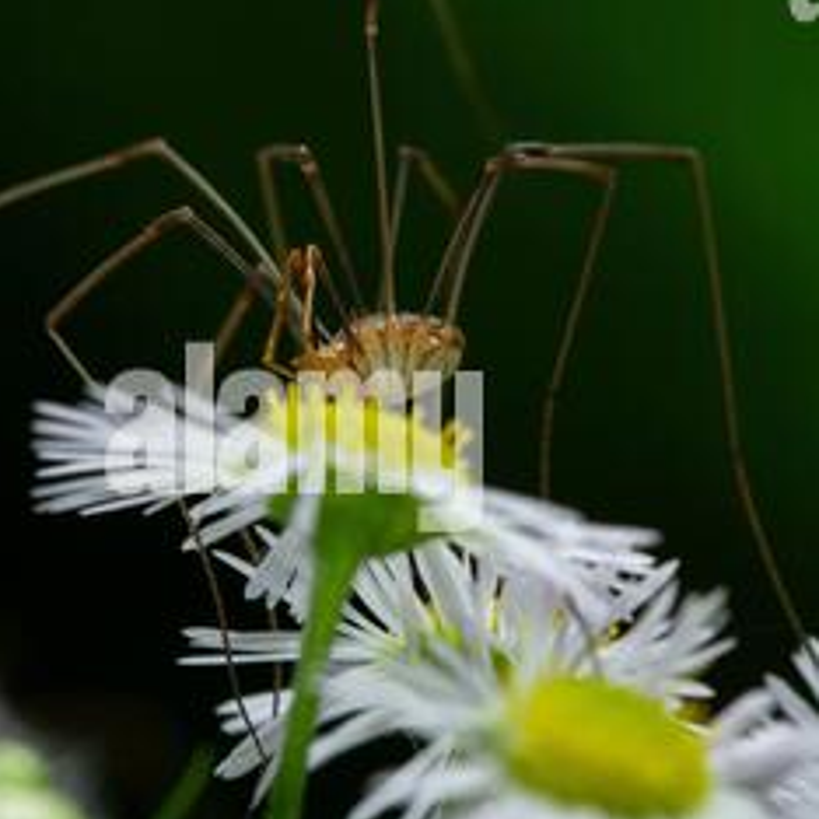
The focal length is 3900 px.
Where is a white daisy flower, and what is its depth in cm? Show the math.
Position in the image: (302, 477)
Edges: (36, 435), (645, 540)
Apparent size = sqrt((645 - 36)^2 + (540 - 435)^2) = 618 px
Physical size ≈ 1.9 cm
Depth = focal length * physical size / apparent size = 3900 * 1.9 / 618 = 12.0 cm
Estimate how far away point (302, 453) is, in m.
0.12
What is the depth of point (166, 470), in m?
0.12
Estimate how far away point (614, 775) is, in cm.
10.6
